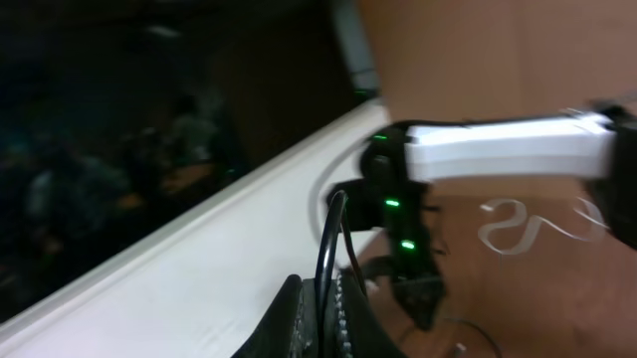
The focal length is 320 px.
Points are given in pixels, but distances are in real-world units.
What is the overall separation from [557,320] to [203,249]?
0.688m

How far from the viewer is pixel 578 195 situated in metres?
0.886

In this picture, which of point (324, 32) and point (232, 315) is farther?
point (324, 32)

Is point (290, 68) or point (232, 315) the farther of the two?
point (290, 68)

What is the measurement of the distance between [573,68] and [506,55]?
0.151 meters

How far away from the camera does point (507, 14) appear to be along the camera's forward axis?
0.789 metres

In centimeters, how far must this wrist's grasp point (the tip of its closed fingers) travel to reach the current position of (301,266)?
74.9

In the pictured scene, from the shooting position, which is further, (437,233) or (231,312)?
(437,233)

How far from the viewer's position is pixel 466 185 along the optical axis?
1.091 metres

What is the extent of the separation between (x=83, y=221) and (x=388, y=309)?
0.731 m

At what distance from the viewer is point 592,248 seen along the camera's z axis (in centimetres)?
72.9

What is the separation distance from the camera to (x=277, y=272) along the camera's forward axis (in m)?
0.765

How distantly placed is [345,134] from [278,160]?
25.9 cm

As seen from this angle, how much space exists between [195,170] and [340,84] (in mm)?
635

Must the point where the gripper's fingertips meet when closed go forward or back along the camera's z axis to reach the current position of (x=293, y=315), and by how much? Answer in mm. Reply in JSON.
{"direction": "back", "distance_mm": 25}

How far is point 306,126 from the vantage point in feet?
3.616

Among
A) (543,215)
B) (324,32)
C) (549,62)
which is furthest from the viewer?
(324,32)

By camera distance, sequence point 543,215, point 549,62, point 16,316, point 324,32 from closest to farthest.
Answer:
1. point 16,316
2. point 549,62
3. point 543,215
4. point 324,32

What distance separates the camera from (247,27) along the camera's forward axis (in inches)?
41.94

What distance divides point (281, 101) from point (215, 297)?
0.651 m

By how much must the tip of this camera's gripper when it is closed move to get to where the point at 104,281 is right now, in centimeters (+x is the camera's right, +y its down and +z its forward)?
(-34.6, 13.1, 41.8)

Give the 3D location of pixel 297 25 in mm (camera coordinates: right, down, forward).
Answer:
(-84, -547, 1143)

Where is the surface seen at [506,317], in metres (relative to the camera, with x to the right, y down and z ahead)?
(0.371, 0.277, 0.641)

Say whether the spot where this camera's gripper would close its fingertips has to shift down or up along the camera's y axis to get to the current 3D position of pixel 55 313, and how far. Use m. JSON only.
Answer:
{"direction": "down", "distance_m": 0.164}

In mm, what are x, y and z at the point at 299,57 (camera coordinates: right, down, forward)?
(-76, -430, 1134)

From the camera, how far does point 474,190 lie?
1.080 m

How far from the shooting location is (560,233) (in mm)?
804
